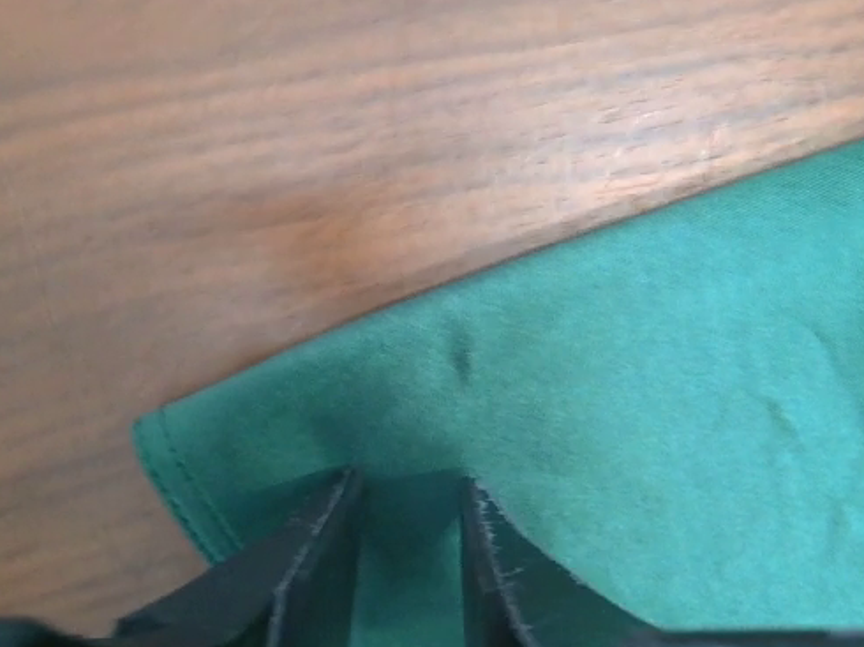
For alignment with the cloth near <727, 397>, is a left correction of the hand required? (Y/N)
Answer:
N
